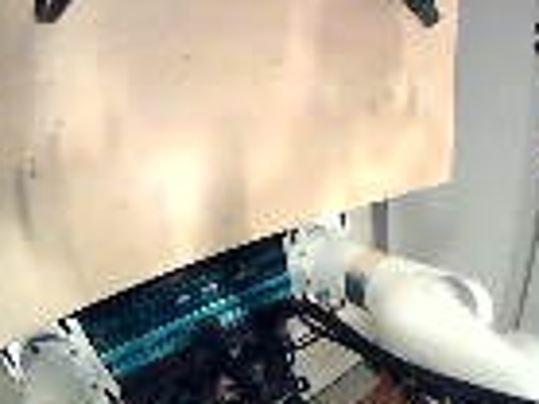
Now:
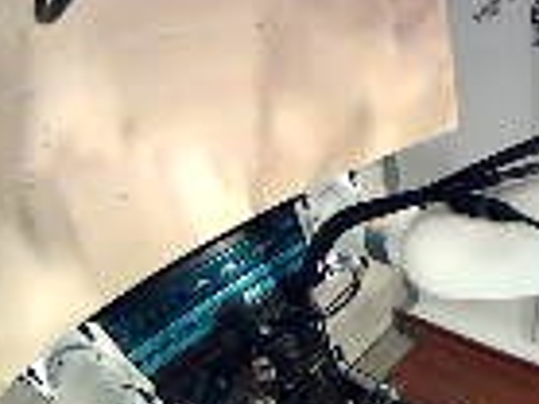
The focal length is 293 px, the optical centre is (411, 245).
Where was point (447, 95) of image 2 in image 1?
[443, 153]
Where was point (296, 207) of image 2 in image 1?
[284, 241]
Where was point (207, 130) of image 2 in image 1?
[213, 156]
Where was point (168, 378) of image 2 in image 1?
[135, 385]
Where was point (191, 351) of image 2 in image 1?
[161, 362]
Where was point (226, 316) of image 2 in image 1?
[201, 334]
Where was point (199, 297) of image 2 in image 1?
[178, 311]
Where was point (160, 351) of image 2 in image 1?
[132, 357]
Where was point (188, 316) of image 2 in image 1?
[164, 328]
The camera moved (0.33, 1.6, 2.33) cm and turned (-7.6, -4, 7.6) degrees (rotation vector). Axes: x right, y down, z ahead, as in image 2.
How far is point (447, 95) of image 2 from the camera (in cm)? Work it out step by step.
In image 1: (443, 153)
Lens distortion: too large to triangulate
Estimated depth ≈ 64.2 cm
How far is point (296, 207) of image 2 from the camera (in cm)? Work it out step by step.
In image 1: (284, 241)
Lens distortion: too large to triangulate
Estimated depth ≈ 44.3 cm
